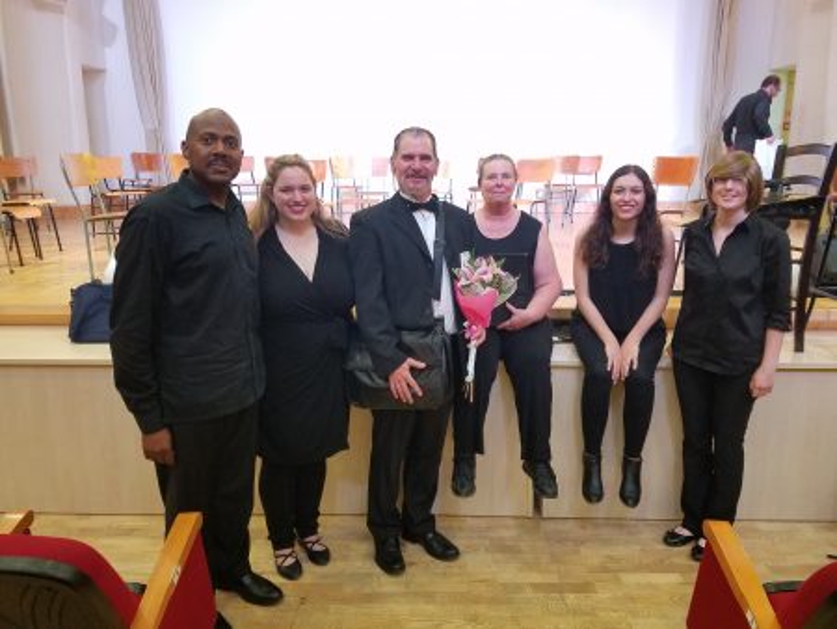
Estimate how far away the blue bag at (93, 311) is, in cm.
272.5
